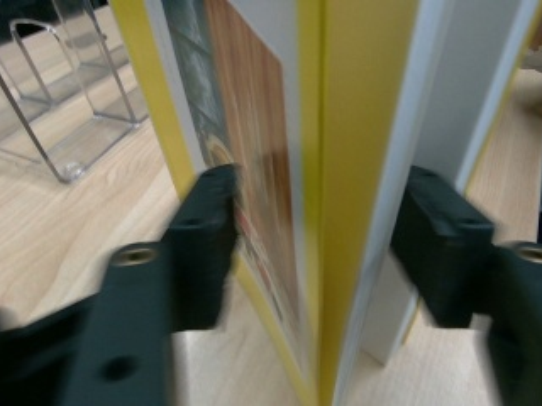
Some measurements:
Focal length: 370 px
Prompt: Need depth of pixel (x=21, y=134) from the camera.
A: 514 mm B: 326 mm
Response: B

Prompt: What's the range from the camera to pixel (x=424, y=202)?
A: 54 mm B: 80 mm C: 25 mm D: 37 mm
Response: B

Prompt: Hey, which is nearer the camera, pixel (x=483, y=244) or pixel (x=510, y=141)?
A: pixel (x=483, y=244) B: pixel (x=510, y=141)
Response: A

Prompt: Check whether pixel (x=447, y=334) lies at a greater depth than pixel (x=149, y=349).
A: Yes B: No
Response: A

